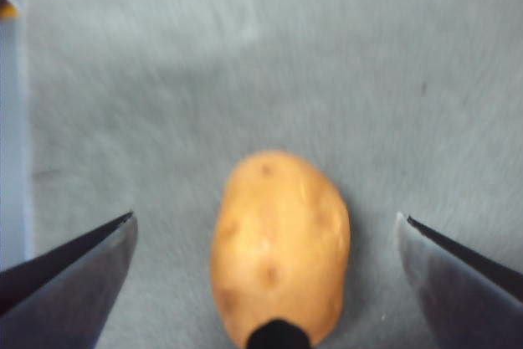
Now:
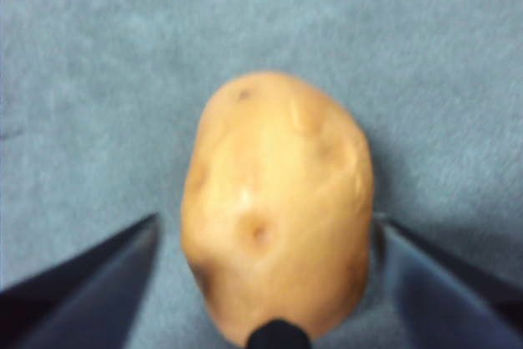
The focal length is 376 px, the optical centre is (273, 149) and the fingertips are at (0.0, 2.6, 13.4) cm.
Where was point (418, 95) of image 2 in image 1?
[376, 173]
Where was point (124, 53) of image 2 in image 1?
[153, 116]
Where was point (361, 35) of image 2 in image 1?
[337, 123]
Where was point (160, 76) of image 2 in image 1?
[181, 138]
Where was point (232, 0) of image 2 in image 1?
[242, 85]
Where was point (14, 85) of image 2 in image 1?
[56, 131]
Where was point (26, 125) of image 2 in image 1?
[64, 166]
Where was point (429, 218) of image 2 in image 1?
[379, 269]
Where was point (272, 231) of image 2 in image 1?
[281, 272]
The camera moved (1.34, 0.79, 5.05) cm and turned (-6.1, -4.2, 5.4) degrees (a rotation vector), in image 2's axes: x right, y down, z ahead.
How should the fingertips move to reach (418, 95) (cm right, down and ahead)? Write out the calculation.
In image 1: (376, 173)
Lens distortion: small
With the camera's turn undone = (376, 173) rotated by (6.1, 4.2, -5.4) degrees = (406, 122)
Parallax in y = 122 − 95 = 27 px
Pixels from centre = 122 − 149 = -27 px
Depth = (focal length × move down − pixels from centre × move ahead) ÷ parallax = (376 × 0.79 − (-27) × 5.05) ÷ 27 = (297.04 − (-136.35)) ÷ 27 = 433.39 ÷ 27 = 16.1 cm
Right of the camera = (x − centre x) × depth ÷ focal length = (418 − 273) × 16.1 ÷ 376 = 6.2 cm
Down from the camera = (y − centre y) × depth ÷ focal length = (95 − 149) × 16.1 ÷ 376 = -2.3 cm
Offset = (right, down, depth) − fingertips = (6.2, -2.3, 16.1) − (0.0, 2.6, 13.4) = (6.2, -4.9, 2.7) cm
Between the fingers? no
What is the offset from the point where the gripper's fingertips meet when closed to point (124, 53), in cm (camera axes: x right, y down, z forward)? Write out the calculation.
In image 1: (153, 116)
Lens distortion: small
With the camera's turn undone = (153, 116) rotated by (6.1, 4.2, -5.4) degrees = (177, 86)
Parallax in x = 177 − 124 = 53 px
Pixels from centre = 177 − 273 = -96 px
Depth = (focal length × move right − pixels from centre × move ahead) ÷ parallax = (376 × 1.34 − (-96) × 5.05) ÷ 53 = (503.84 − (-484.8)) ÷ 53 = 988.64 ÷ 53 = 18.7 cm
Right of the camera = (x − centre x) × depth ÷ focal length = (124 − 273) × 18.7 ÷ 376 = -7.4 cm
Down from the camera = (y − centre y) × depth ÷ focal length = (53 − 149) × 18.7 ÷ 376 = -4.8 cm
Offset = (right, down, depth) − fingertips = (-7.4, -4.8, 18.7) − (0.0, 2.6, 13.4) = (-7.4, -7.4, 5.3) cm
Between the fingers? no
